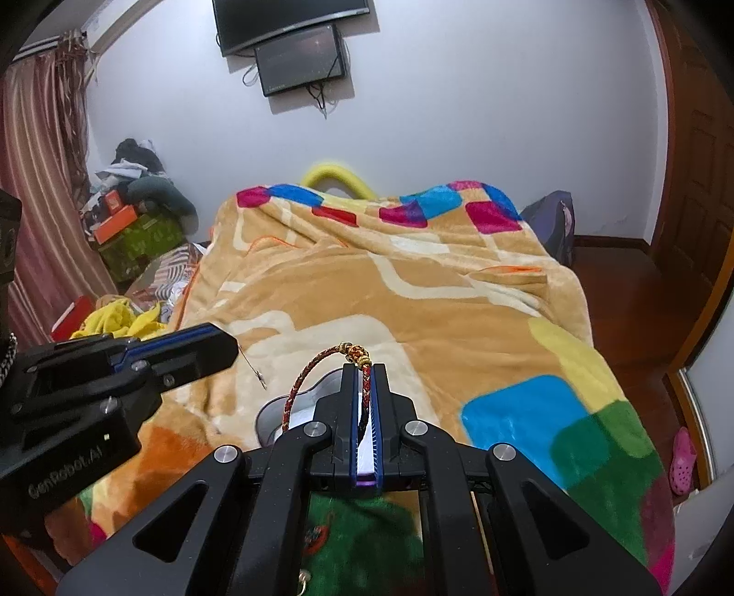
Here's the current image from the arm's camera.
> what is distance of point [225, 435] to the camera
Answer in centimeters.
20.0 cm
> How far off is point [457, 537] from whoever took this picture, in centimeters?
4.0 cm
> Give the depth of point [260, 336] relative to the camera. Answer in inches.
11.8 in
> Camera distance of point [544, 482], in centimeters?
4.9 cm
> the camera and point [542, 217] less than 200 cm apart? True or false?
True
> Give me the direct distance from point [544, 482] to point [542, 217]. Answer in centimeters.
133.8 cm
